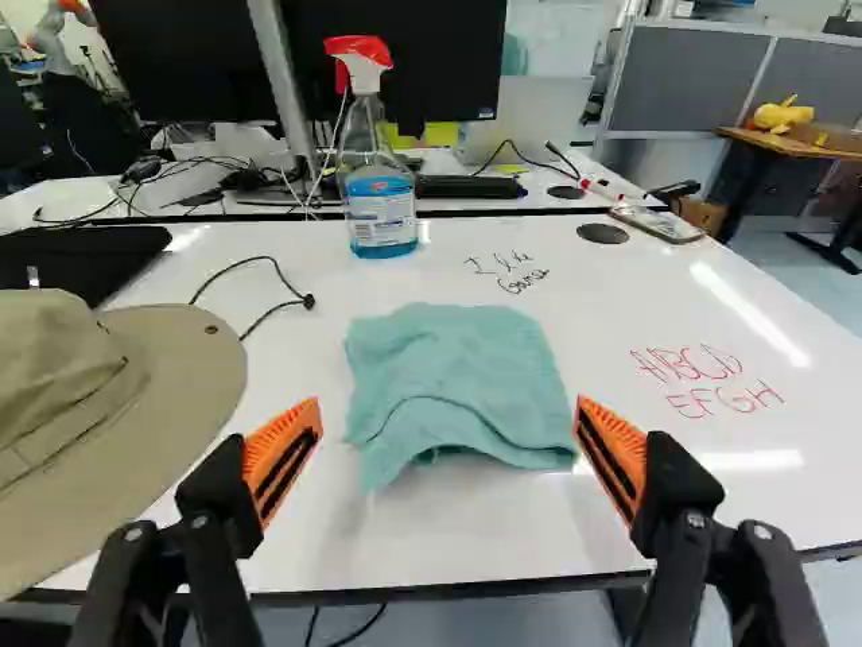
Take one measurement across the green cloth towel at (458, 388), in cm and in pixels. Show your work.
Actual size ≈ 18.8 cm
Edges: (350, 402), (557, 377)
Size in the image = √((557 − 350)² + (402 − 377)²) = 209 px
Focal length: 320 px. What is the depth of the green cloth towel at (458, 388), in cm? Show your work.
Distance = focal length × actual size ÷ size in the image = 320 × 18.8 ÷ 209 = 28.8 cm
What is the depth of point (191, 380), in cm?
27.4
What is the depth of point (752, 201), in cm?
195.7
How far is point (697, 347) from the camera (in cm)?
35.2
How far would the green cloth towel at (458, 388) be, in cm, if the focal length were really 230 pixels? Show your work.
Distance = focal length × actual size ÷ size in the image = 230 × 18.8 ÷ 209 = 20.7 cm
